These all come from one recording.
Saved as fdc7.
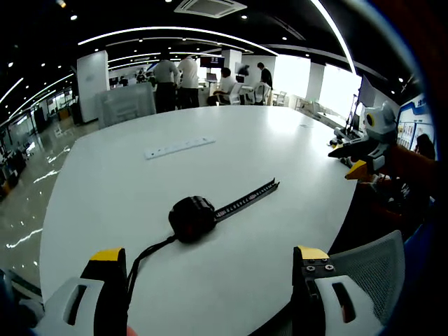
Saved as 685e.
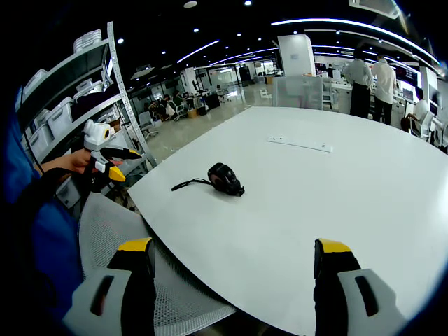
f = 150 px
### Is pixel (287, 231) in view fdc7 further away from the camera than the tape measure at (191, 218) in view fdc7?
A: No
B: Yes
B

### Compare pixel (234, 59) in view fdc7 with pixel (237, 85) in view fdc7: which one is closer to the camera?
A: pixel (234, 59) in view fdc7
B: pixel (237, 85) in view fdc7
B

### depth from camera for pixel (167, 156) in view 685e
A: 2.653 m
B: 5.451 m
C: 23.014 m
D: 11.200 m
A

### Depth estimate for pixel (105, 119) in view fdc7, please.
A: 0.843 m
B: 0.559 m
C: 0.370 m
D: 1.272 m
A

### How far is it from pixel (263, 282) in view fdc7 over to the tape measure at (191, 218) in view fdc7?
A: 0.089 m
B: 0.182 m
B

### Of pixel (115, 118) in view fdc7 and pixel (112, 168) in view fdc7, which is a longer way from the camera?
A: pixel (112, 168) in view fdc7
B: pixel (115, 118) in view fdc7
B

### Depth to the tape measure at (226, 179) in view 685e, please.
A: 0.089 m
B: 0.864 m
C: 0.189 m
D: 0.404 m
D

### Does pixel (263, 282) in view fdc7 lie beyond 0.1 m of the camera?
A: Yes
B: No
A

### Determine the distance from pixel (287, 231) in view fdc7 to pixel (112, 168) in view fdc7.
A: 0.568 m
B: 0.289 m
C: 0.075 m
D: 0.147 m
A

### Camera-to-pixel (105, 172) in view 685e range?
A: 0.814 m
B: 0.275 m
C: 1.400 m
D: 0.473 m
B

